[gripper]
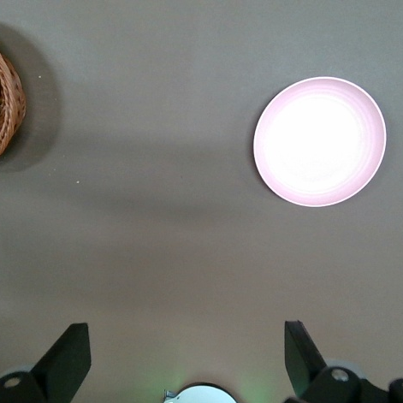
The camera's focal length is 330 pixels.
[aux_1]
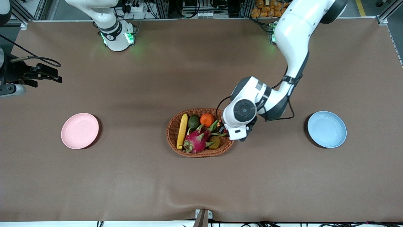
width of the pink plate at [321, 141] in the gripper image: 19 cm
